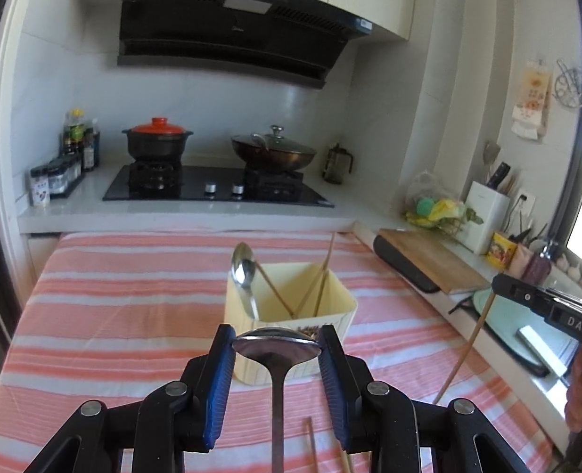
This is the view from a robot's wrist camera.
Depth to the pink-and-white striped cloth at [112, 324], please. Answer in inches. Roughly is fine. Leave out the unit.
16
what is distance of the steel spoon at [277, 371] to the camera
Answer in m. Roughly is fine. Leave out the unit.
0.12
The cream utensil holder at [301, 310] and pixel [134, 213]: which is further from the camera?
pixel [134, 213]
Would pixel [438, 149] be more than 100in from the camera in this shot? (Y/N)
N
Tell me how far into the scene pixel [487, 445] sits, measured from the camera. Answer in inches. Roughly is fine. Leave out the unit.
2
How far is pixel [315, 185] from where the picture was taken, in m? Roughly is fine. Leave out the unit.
1.24
